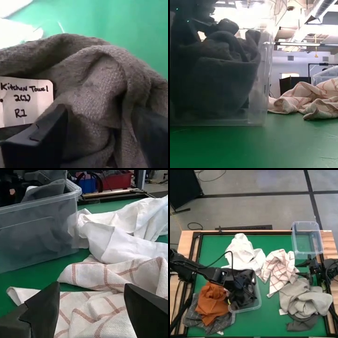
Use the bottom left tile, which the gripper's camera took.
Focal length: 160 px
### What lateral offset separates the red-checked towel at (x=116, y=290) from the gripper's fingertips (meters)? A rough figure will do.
Right 0.06 meters

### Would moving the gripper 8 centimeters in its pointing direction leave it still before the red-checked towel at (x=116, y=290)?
Yes

